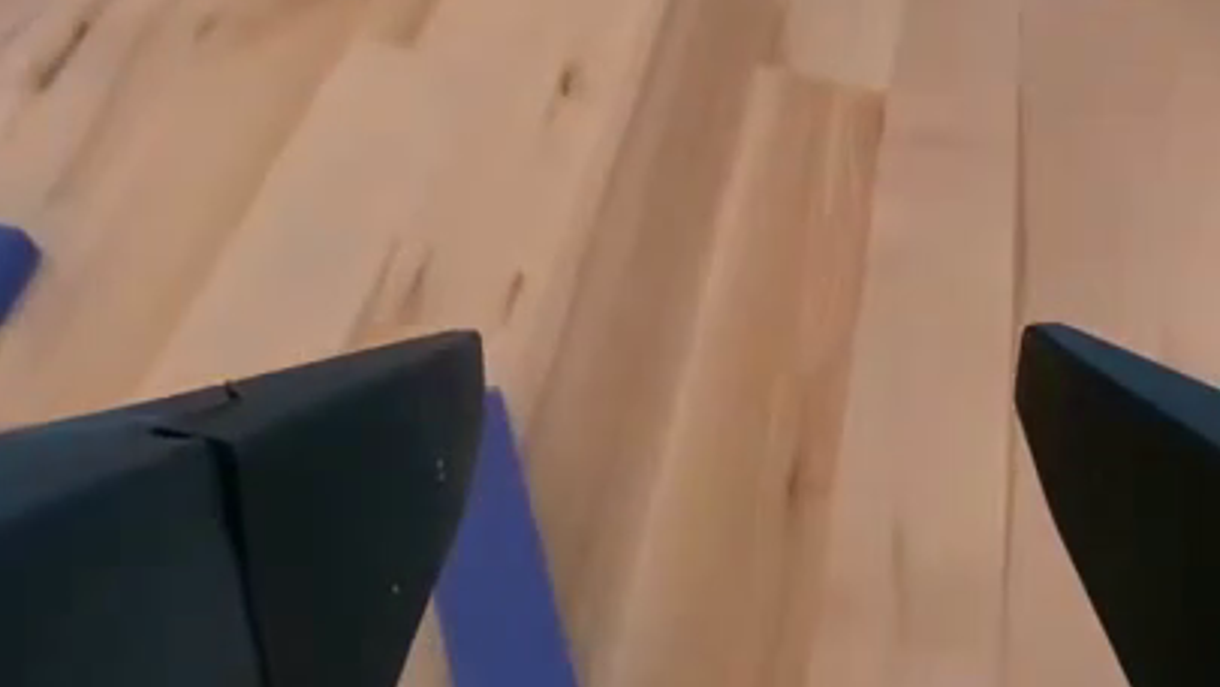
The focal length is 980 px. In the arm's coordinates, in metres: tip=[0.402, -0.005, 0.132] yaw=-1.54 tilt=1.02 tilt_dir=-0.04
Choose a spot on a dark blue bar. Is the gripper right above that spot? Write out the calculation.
Dark blue bar: at (492, 586)
Spot straight below the gripper: (643, 668)
Error right in the picture ≈ -0.034 m
Error up in the picture ≈ 0.012 m
Picture right, in the arm's axes = (cos(yaw), sin(yaw)) = (cos(-1.54), sin(-1.54)) = (0.031, -1.000)
Picture up, in the arm's axes = (-sin(yaw), cos(yaw)) = (1.000, 0.031)
Move = error right · picture right + error up · picture up = -0.034 · (0.031, -1.000) + 0.012 · (1.000, 0.031) = (0.011, 0.034) m
Goal = tip + move = (0.402, -0.005) + (0.011, 0.034) = (0.413, 0.029) m
Distance to move = √(0.011² + 0.034²) = 0.036 m
Lined up (within 0.02 m)? 0.036 ≥ 0.02, so no
